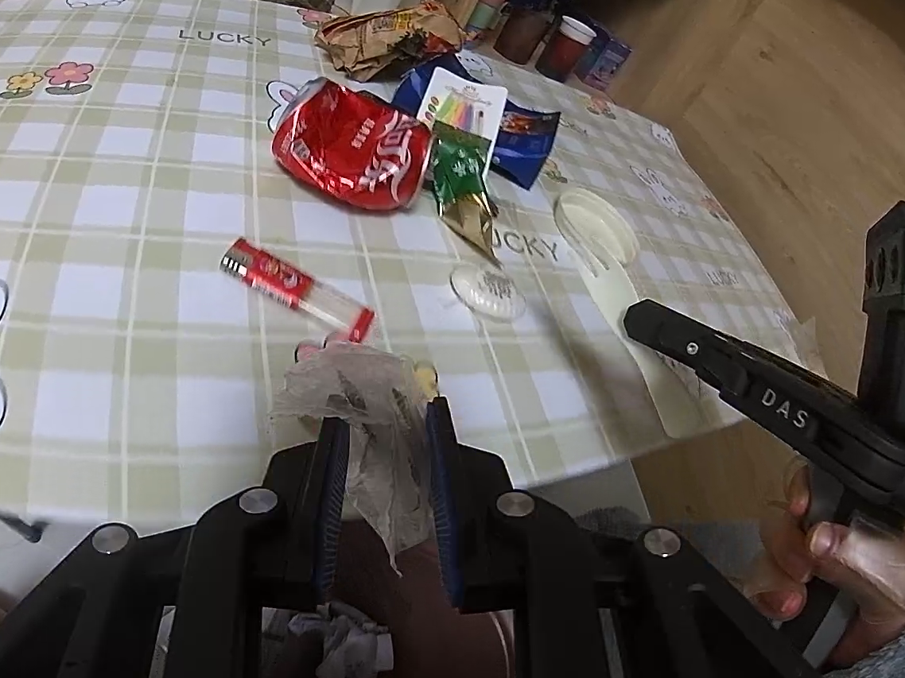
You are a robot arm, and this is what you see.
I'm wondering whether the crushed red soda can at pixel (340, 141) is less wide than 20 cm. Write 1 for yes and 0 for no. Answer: 1
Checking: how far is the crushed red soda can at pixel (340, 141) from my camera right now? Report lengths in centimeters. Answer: 30.9
